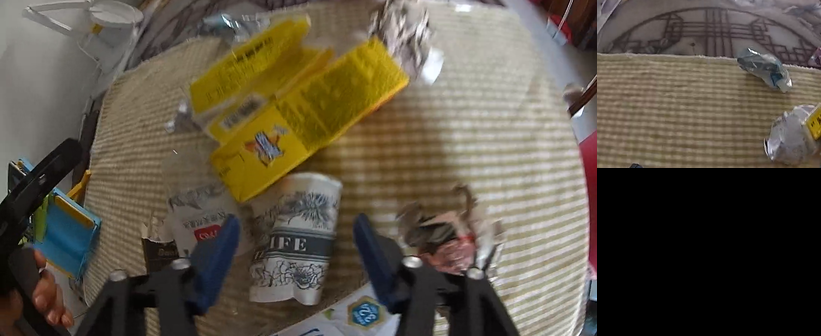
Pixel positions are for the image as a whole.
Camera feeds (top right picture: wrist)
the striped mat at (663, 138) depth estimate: 24.2 centimeters.
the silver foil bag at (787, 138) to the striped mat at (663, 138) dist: 14.2 centimeters.
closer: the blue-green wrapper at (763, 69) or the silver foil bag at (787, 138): The silver foil bag.
